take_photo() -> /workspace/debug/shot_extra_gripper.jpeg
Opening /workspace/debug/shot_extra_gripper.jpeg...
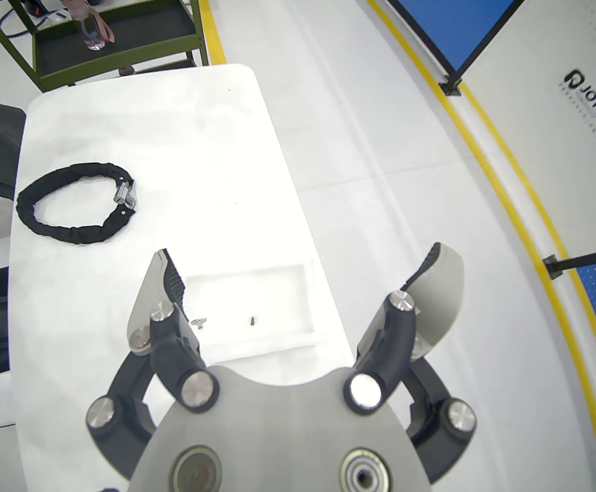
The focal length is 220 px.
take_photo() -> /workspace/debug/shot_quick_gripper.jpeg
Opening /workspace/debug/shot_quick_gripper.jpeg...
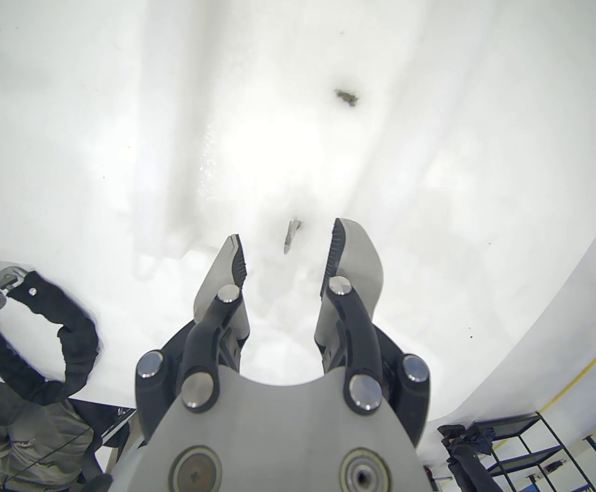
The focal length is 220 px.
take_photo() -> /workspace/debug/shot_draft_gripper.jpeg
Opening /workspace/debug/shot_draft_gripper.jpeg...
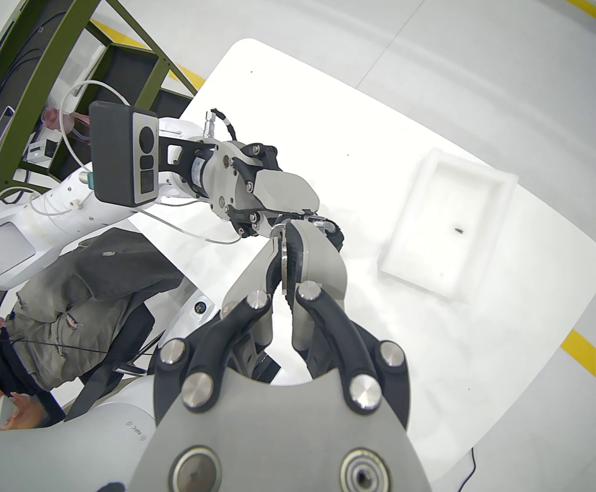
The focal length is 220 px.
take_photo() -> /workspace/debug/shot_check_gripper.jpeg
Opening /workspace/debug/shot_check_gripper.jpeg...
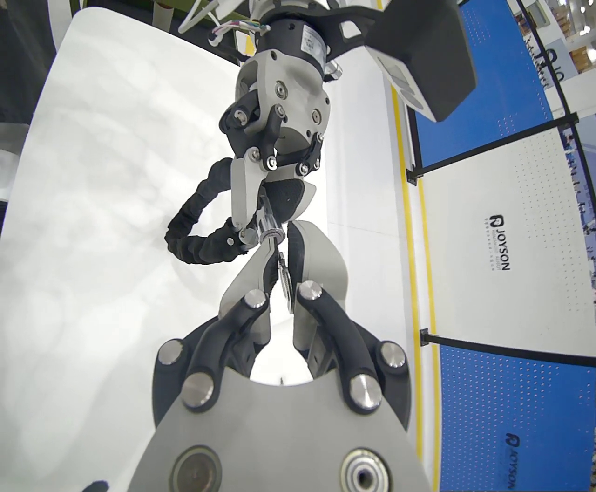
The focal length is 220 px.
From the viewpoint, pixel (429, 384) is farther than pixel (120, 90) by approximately 59.1 in.
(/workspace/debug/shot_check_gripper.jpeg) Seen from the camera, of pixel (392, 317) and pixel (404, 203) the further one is pixel (404, 203).
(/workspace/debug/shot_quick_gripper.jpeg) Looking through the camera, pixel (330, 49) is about 5.0 in away.
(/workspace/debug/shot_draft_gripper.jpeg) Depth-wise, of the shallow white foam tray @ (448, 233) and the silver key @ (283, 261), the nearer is the silver key.
